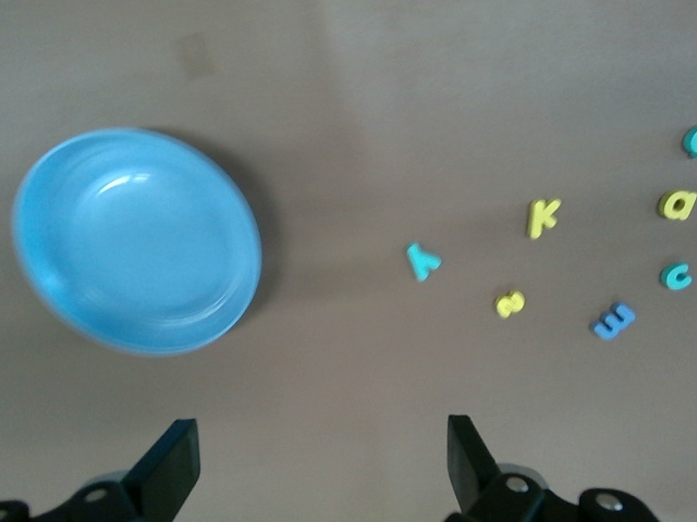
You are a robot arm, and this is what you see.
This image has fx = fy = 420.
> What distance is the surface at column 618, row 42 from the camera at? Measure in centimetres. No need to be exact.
Maybe 32 centimetres.
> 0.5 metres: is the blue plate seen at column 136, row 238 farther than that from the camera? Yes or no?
No.
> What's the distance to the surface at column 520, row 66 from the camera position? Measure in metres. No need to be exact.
Roughly 0.32 metres.
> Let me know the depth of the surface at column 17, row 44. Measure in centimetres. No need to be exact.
Looks like 31 centimetres.
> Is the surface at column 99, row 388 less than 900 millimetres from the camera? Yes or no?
Yes.
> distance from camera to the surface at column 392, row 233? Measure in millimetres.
It's roughly 375 millimetres from the lens.
